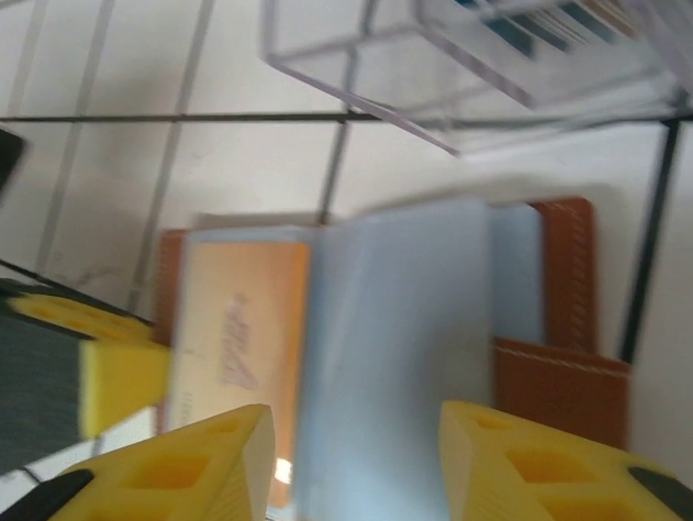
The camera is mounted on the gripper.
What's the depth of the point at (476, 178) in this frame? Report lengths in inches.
5.2 in
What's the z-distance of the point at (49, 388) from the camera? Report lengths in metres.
0.141 m
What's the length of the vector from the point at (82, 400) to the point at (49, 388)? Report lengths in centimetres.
1.1 cm
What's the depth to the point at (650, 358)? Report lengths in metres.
0.103 m
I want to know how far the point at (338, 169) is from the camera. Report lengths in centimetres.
15.9 cm
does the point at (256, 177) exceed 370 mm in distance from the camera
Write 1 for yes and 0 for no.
0
